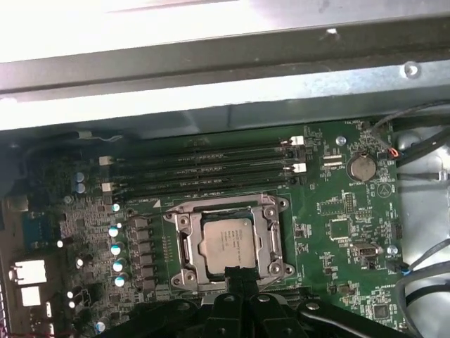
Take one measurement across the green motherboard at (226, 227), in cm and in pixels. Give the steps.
Physical size ≈ 28.7 cm
Edge pixels: (60, 231), (400, 224)
Size in pixels = √((400 - 60)² + (231 - 224)²) = 340 px
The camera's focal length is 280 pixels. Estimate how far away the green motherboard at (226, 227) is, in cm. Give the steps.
Depth = focal length × physical size / size in pixels = 280 × 28.7 / 340 = 23.6 cm
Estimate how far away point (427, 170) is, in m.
0.248
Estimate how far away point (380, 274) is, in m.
0.235
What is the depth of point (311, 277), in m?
0.235
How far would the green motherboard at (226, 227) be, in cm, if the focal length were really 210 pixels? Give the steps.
Depth = focal length × physical size / size in pixels = 210 × 28.7 / 340 = 17.7 cm
